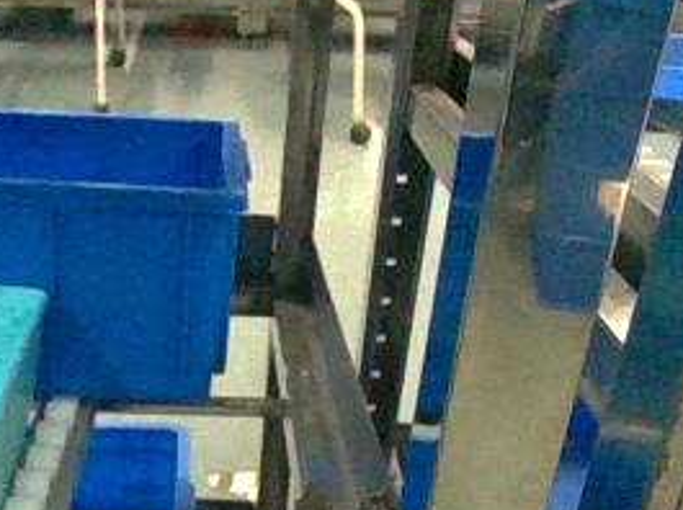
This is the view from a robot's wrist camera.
i need the depth for the spot at (27, 387)
Round it. Answer: It's about 69 cm away.
Estimate, in the real 3D scene, the distance from the spot at (19, 490) to the spot at (27, 397). Round it. Answer: Estimated: 7 cm.
For this photo, is the spot at (295, 222) or the spot at (19, 490) closer to the camera? Answer: The spot at (19, 490) is the nearer one.
Q: distance between the spot at (295, 222) and the spot at (557, 418)? Round it. Answer: Estimated: 76 cm.
distance from camera to the spot at (557, 418)? Round it. Answer: Roughly 30 cm from the viewpoint.
Tell me how far into the scene the spot at (73, 315) sits, measured from the camera. Round it. Answer: 77 cm from the camera.
